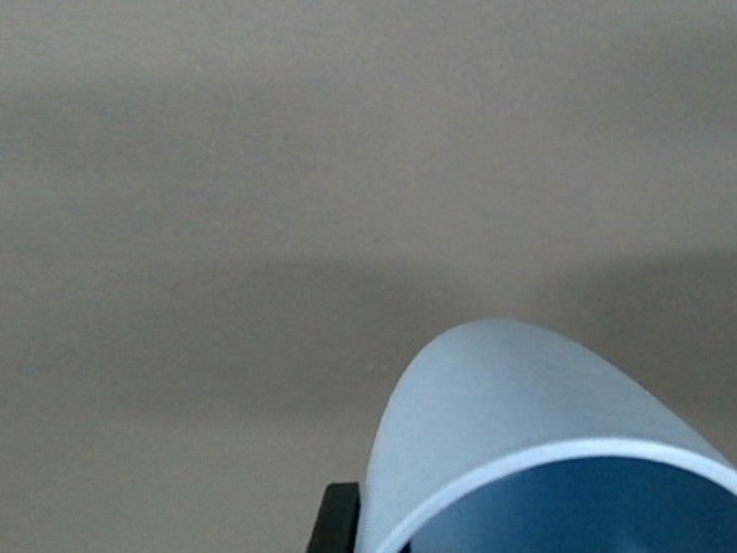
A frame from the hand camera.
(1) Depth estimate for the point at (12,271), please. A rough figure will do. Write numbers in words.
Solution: thirty-three centimetres
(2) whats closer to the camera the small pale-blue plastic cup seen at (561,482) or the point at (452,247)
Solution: the small pale-blue plastic cup seen at (561,482)
